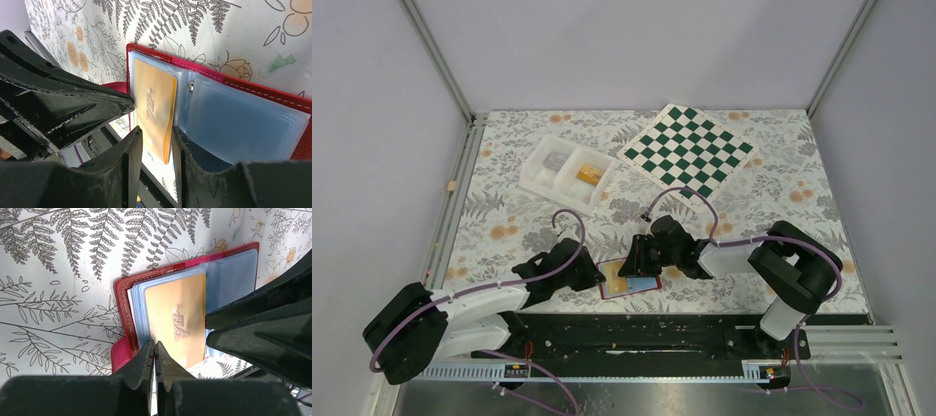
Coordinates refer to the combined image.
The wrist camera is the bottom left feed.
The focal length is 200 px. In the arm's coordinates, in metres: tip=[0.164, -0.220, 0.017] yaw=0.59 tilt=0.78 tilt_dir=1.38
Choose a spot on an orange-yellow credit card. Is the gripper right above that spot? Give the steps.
Orange-yellow credit card: pixel (176, 313)
Where the gripper would land: (146, 339)
Error right in the picture ≈ 0.021 m
Error up in the picture ≈ 0.021 m
Picture right, in the arm's axes = (cos(yaw), sin(yaw)) = (cos(0.59), sin(0.59)) = (0.831, 0.556)
Picture up, in the arm's axes = (-sin(yaw), cos(yaw)) = (-0.556, 0.831)
Move = error right * picture right + error up * picture up = 0.021 * (0.831, 0.556) + 0.021 * (-0.556, 0.831) = (0.006, 0.029) m
Target = tip + move = (0.164, -0.220) + (0.006, 0.029) = (0.170, -0.191) m
Distance to move = sqrt(0.006^2 + 0.029^2) = 0.030 m
Lined up (within 0.02 m)? 0.030 >= 0.02, so no
